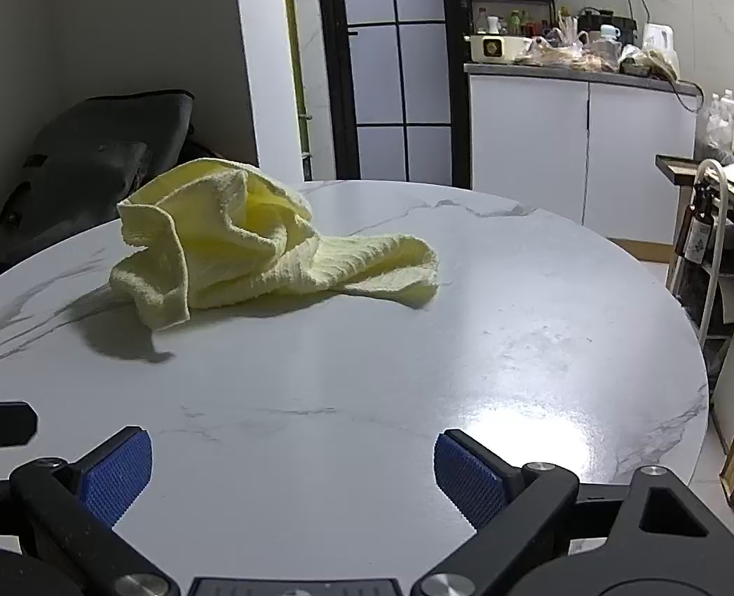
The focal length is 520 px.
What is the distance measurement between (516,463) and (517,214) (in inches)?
12.58

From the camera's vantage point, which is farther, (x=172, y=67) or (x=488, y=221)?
(x=172, y=67)

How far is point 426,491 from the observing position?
18.6 cm

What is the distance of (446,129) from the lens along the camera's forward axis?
2.551 m

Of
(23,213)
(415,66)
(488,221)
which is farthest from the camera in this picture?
(415,66)

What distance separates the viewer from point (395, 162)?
2.706 metres

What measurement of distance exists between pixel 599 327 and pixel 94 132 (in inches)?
34.35

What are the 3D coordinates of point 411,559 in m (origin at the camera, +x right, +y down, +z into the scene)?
(0.017, 0.087, 0.159)

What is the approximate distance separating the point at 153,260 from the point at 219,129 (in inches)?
28.50

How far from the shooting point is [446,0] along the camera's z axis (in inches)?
87.78

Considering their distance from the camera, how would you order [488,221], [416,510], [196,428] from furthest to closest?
1. [488,221]
2. [196,428]
3. [416,510]

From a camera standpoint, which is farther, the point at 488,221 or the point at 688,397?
the point at 488,221

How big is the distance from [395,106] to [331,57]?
16.25 inches

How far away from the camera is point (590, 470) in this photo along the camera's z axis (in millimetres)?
190

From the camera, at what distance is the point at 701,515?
0.071m

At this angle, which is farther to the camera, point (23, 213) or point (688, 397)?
point (23, 213)

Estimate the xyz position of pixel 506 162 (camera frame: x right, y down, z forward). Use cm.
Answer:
(57.8, -54.8, 202.9)

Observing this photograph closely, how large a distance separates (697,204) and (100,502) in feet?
4.722

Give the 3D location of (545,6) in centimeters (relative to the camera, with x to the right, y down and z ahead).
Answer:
(86.3, -133.5, 203.7)

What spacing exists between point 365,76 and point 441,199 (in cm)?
224.7

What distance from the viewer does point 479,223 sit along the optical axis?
451 mm

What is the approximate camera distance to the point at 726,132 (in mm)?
1758

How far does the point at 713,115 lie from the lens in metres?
1.824
